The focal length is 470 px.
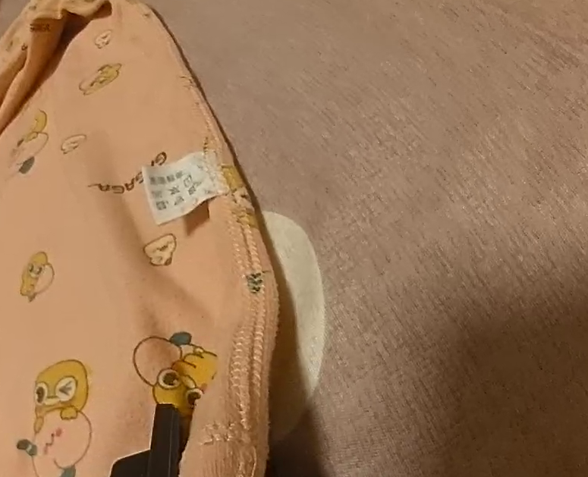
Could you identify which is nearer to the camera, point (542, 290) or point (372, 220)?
point (542, 290)

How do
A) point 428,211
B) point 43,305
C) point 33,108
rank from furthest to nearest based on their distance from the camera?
point 33,108, point 43,305, point 428,211

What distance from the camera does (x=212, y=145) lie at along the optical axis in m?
0.144

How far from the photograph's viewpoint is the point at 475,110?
0.345 feet

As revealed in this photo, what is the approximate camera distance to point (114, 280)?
0.472ft

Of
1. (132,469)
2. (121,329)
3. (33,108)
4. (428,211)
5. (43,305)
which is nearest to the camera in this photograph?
(132,469)

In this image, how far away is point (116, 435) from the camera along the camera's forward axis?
4.80 inches

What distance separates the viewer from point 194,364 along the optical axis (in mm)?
115

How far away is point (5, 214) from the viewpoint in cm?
20.8

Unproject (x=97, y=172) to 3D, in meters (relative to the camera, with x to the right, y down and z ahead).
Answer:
(-0.076, -0.028, 0.173)

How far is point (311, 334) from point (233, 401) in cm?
2.4

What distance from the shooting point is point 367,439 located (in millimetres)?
89

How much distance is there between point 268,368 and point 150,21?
0.177m

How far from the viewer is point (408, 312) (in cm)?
9.7

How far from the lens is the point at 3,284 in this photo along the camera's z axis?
7.55 inches

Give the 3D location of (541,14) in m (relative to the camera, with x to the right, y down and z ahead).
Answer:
(0.068, -0.060, 0.102)

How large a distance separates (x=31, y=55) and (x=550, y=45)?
282 millimetres

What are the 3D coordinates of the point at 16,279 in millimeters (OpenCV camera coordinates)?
(-127, 17, 188)

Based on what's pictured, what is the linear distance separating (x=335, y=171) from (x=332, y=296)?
33 mm

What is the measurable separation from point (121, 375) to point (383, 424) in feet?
0.265

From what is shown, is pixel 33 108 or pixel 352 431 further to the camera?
pixel 33 108

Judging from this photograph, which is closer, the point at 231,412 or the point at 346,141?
the point at 231,412

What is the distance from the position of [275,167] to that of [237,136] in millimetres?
23
